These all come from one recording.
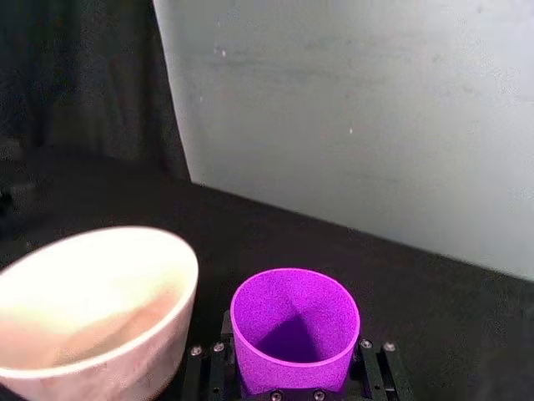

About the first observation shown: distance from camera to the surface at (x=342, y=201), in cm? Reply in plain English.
Looks like 74.9 cm.
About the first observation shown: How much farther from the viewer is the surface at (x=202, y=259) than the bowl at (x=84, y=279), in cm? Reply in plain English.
10.5 cm farther.
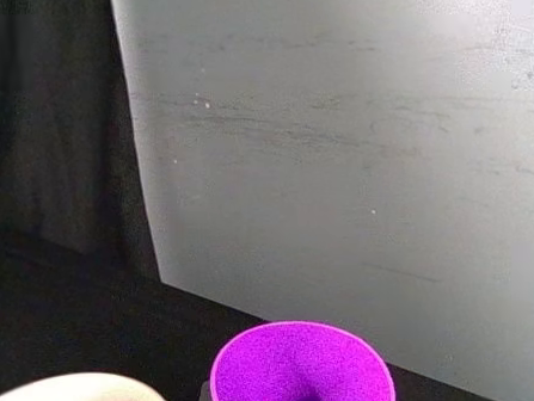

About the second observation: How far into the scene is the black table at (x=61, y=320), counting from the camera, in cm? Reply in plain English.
50.6 cm, roughly.
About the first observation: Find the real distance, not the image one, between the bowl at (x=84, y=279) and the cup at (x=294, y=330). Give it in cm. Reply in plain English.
About 18.7 cm, straight-line.
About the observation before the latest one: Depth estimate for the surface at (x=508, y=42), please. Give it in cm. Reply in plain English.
Approximately 48.6 cm.
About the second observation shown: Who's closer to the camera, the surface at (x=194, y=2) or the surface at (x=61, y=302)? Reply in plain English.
The nearer one is the surface at (x=61, y=302).
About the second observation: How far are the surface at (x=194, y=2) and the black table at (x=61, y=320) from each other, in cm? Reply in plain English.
Best guess: 57.0 cm.
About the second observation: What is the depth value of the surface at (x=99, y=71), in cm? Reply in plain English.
Around 84.2 cm.
